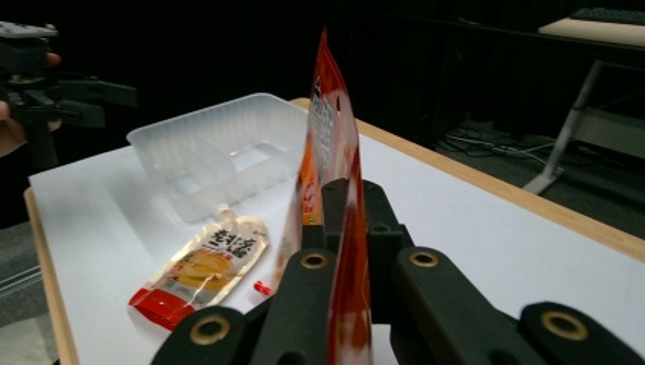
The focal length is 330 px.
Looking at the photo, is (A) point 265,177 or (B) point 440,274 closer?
(B) point 440,274

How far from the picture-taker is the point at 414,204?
1.515 ft

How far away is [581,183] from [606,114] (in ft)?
1.258

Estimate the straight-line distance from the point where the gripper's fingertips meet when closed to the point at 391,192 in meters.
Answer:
0.386

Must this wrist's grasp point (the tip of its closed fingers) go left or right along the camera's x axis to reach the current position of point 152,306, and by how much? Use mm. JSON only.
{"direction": "left", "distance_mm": 169}

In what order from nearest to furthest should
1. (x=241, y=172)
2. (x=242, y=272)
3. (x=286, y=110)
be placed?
(x=242, y=272) → (x=241, y=172) → (x=286, y=110)

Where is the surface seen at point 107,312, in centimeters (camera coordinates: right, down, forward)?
(-21.5, 13.1, 32.9)

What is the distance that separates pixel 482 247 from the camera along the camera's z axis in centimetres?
39.4

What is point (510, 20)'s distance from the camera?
1.825m

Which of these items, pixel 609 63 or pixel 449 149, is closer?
pixel 609 63

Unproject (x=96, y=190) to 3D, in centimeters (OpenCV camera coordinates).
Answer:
(-34.2, 1.3, 49.8)

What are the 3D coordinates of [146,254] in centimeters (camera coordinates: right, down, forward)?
(-20.9, 8.6, 39.3)

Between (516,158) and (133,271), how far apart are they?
2.000 m

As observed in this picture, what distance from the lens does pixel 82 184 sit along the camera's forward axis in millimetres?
511

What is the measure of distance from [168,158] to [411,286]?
20.19 inches

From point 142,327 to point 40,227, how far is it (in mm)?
255

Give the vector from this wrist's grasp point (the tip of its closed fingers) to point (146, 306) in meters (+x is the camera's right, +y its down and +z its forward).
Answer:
(-0.175, 0.112, 0.200)

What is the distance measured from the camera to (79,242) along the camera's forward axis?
0.411 m

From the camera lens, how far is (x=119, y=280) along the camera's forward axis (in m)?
0.362

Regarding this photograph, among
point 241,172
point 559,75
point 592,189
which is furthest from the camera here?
point 559,75

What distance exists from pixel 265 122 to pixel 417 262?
0.546 metres

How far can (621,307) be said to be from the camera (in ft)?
1.064

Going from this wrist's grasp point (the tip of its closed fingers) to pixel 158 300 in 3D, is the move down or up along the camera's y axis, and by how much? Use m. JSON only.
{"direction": "down", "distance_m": 0.106}

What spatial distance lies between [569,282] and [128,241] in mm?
513

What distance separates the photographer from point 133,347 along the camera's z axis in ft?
0.981

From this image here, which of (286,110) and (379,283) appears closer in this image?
(379,283)

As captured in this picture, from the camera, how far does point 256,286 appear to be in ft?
1.142
